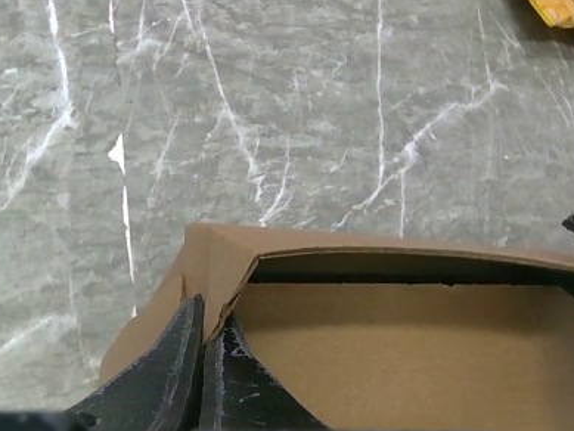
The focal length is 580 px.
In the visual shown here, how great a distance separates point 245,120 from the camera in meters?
0.419

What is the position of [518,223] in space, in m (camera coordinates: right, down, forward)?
(0.190, 0.007, 0.495)

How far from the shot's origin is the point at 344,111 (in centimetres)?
46.3

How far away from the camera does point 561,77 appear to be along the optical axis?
60.4 cm

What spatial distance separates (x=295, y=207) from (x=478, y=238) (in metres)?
0.159

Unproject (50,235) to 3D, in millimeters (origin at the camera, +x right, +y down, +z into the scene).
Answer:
(-138, 12, 327)

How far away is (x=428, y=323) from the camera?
0.588 feet

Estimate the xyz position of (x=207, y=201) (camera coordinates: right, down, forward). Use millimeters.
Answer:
(-53, -9, 380)

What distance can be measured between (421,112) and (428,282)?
0.334 metres

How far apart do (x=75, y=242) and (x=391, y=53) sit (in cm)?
31.9

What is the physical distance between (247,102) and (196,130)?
0.161 feet

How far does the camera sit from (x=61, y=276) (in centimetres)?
32.1

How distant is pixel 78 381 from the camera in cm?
30.3

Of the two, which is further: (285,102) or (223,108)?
(285,102)

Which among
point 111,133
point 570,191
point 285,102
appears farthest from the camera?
point 570,191

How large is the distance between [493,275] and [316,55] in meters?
0.320

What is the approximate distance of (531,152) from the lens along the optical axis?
53.9cm

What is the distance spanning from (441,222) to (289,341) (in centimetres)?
32.5

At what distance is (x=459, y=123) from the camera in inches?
20.22

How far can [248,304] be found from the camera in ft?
0.517

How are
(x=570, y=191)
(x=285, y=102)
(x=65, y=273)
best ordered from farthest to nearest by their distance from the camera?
(x=570, y=191), (x=285, y=102), (x=65, y=273)

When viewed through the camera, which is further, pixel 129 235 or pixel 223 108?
pixel 223 108

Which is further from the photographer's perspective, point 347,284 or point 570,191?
point 570,191
